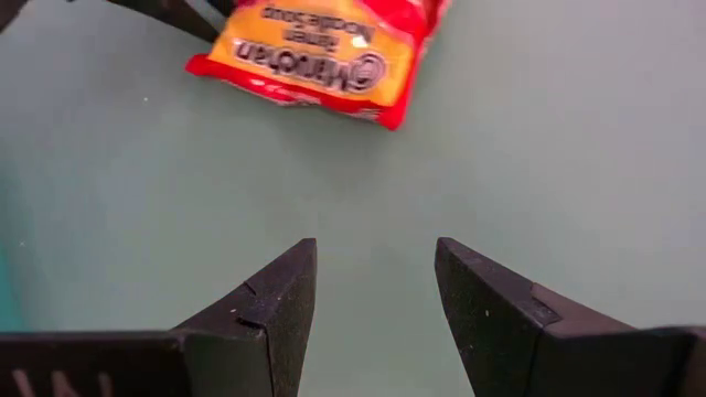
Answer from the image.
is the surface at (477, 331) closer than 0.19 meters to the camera Yes
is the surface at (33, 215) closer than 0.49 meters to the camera Yes
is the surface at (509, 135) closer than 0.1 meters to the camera No
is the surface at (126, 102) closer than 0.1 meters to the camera No
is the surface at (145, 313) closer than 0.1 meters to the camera No
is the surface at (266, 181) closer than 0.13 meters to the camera No
